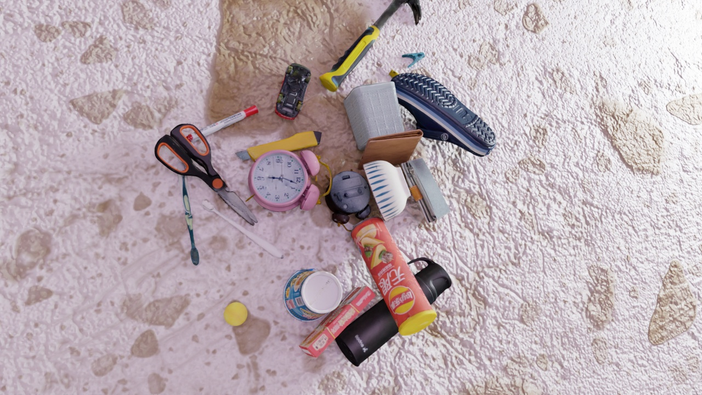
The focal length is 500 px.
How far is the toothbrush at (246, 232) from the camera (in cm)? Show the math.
Edges: (202, 201), (282, 257)
Actual span across the view ≈ 18.0 cm
Apparent span = √((282 - 202)² + (257 - 201)²) = 98 px
Depth = focal length · actual span / apparent span = 500 · 18.0 / 98 = 91.8 cm
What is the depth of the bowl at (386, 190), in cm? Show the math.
Edges: (377, 160), (397, 215)
Actual span across the view ≈ 11.2 cm
Apparent span = √((397 - 377)² + (215 - 160)²) = 59 px
Depth = focal length · actual span / apparent span = 500 · 11.2 / 59 = 94.9 cm
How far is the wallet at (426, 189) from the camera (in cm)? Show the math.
Edges: (409, 161), (439, 218)
Actual span across the view ≈ 13.1 cm
Apparent span = √((439 - 409)² + (218 - 161)²) = 64 px
Depth = focal length · actual span / apparent span = 500 · 13.1 / 64 = 102.3 cm
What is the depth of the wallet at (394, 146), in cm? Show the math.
Edges: (358, 168), (422, 132)
Actual span across the view ≈ 14.5 cm
Apparent span = √((422 - 358)² + (168 - 132)²) = 73 px
Depth = focal length · actual span / apparent span = 500 · 14.5 / 73 = 99.3 cm
